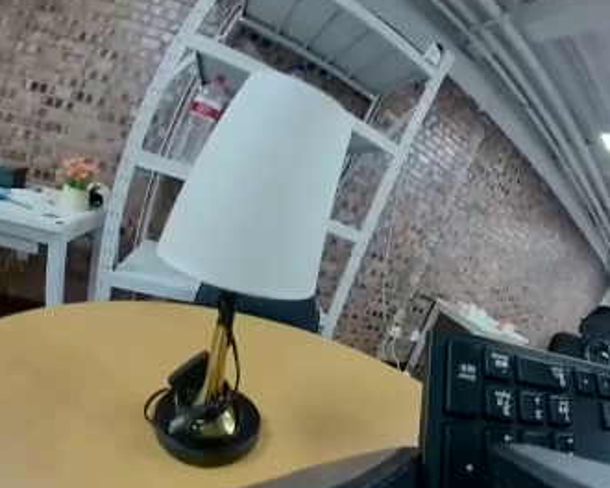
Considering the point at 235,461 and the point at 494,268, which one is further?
the point at 494,268

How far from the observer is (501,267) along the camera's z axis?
2.37 m

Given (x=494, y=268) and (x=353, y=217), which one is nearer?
(x=353, y=217)

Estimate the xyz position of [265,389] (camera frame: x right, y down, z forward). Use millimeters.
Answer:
(-80, 237, 452)

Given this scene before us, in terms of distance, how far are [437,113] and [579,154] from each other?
68.14 inches

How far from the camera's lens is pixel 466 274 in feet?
7.47

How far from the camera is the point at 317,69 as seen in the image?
5.614 ft

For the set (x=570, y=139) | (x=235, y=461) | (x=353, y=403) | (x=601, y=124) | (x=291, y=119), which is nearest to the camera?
(x=291, y=119)

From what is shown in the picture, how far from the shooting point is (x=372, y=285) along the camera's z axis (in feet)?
6.82

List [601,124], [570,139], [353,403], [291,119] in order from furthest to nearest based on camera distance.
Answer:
[570,139]
[601,124]
[353,403]
[291,119]

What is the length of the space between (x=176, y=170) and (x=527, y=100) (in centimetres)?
242.1

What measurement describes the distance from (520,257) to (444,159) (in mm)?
1501

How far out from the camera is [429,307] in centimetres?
224.7

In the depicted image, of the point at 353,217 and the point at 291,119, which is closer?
the point at 291,119

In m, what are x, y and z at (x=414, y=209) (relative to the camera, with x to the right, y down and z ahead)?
(0.802, -0.286, 2.039)

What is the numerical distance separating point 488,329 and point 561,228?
205.4 cm

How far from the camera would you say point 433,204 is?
2069 millimetres

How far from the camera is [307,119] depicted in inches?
9.52

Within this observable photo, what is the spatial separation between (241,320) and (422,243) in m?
1.78

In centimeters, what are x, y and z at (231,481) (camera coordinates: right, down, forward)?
(-10.4, 24.9, 25.7)

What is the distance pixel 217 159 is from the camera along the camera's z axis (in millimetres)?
246

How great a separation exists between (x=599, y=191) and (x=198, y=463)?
3682 mm

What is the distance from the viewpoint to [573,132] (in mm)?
1613
